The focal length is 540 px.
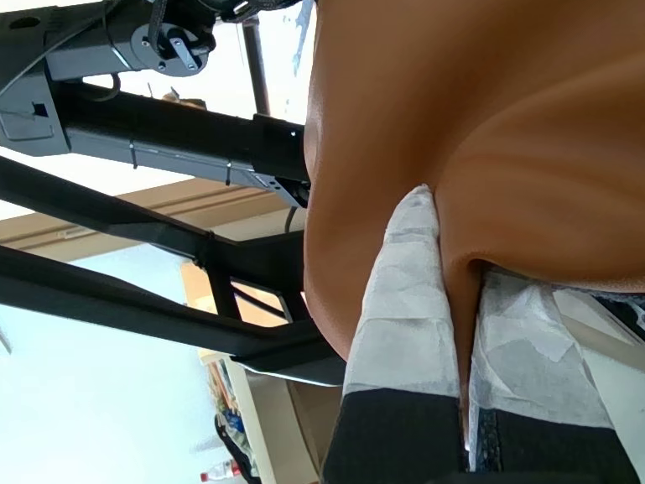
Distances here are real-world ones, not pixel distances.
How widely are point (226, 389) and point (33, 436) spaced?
524mm

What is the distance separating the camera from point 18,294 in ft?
0.64

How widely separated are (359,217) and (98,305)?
10.8cm

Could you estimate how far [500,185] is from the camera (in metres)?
0.12

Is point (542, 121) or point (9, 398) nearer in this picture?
point (542, 121)

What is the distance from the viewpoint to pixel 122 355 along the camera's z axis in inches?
59.42

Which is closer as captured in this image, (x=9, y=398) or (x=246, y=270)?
(x=246, y=270)

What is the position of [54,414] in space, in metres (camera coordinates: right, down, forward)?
(-0.693, 0.454, 1.521)

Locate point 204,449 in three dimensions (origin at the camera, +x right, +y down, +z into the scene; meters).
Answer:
(-0.348, 0.621, 1.678)

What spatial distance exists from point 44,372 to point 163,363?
27.9 centimetres

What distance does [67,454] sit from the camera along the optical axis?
1570 mm

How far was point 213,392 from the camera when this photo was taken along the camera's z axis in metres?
1.60

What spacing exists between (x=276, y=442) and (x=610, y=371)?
122.7cm

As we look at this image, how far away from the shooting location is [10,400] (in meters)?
1.48

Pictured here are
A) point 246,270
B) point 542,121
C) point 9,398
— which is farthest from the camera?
point 9,398

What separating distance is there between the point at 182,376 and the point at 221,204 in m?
0.51

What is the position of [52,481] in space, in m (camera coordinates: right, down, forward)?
(-0.731, 0.655, 1.587)

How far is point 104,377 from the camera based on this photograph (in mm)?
1520

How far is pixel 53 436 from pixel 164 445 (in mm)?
285

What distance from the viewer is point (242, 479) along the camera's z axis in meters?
1.75

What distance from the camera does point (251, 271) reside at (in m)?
0.30

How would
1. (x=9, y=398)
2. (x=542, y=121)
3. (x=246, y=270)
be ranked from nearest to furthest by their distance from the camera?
(x=542, y=121) < (x=246, y=270) < (x=9, y=398)
